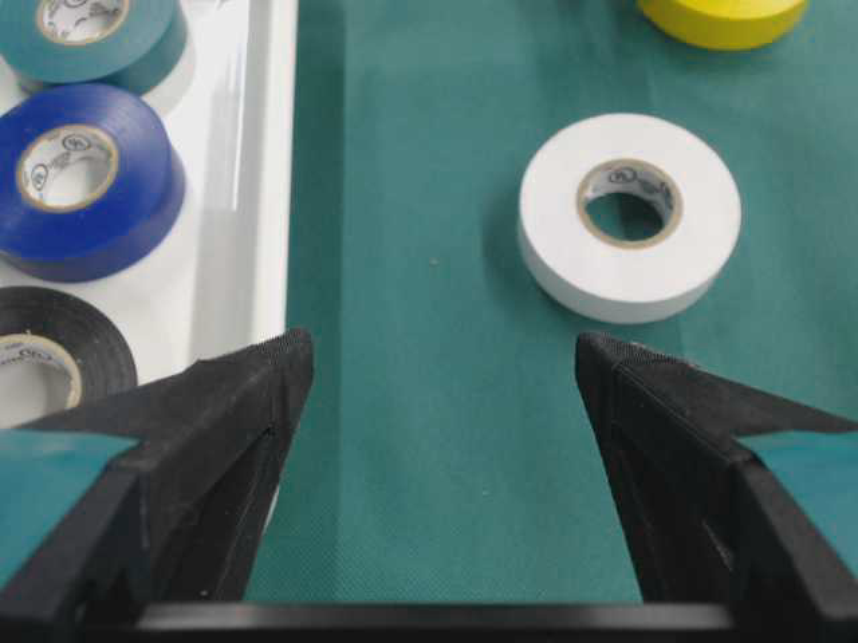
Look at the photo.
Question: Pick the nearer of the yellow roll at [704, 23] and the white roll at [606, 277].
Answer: Looks like the white roll.

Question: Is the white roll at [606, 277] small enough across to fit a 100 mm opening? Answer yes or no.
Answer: yes

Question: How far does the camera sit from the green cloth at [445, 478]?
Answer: That's 277 mm.

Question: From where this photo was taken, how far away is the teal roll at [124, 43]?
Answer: The camera is 333 mm from the teal roll at [124, 43].

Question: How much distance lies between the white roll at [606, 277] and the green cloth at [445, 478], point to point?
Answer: 85 mm or so.

